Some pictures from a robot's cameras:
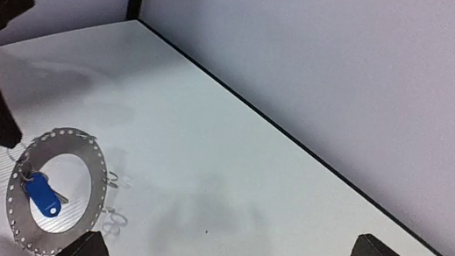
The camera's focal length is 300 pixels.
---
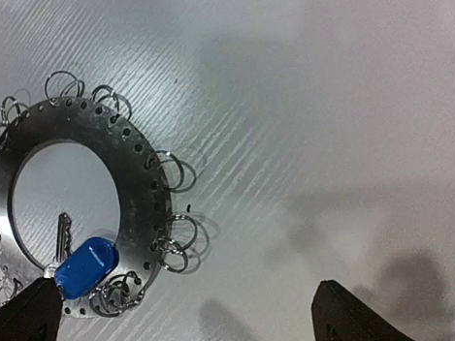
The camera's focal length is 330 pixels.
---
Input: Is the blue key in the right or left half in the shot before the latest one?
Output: left
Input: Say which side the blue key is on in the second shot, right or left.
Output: left
